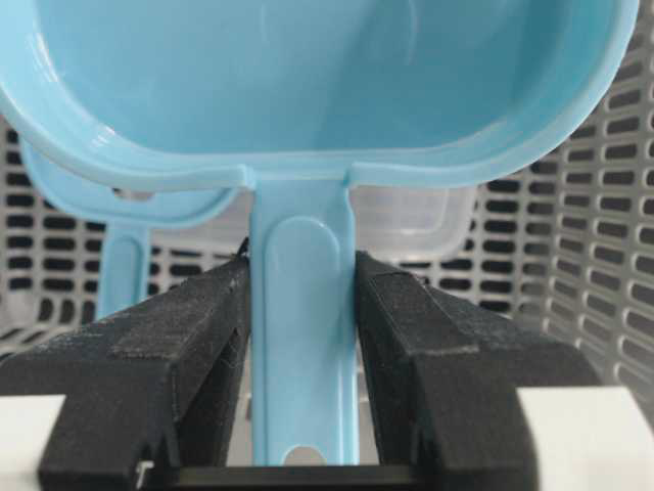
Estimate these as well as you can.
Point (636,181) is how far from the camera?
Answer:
13.4in
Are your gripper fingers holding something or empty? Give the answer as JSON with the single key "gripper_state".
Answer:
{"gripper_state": "holding something"}
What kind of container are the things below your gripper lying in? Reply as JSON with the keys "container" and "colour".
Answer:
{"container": "plastic basket with slotted holes", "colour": "grey"}
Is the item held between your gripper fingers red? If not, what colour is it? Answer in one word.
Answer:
Blue
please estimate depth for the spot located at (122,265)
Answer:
14.0in
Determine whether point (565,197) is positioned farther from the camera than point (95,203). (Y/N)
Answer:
Y
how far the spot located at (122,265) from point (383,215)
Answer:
6.2in
